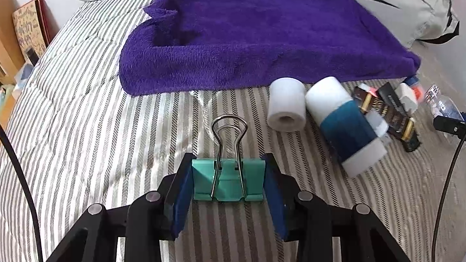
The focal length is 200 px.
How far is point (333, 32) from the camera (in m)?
0.240
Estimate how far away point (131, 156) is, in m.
0.125
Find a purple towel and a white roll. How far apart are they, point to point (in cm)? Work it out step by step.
Purple towel: pixel (221, 28), depth: about 21.2 cm
White roll: pixel (286, 114), depth: about 13.2 cm
Offset across the image: about 10.5 cm
Depth offset = 21.2 - 13.2 = 8.0 cm
Straight-line distance = sqrt(offset across the image^2 + depth offset^2) = sqrt(10.5^2 + 8.0^2) = 13.2 cm
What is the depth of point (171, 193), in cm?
7.6
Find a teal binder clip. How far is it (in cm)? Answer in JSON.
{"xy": [226, 180], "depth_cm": 10.6}
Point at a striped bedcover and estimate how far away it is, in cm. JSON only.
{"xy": [88, 143], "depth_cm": 12.6}
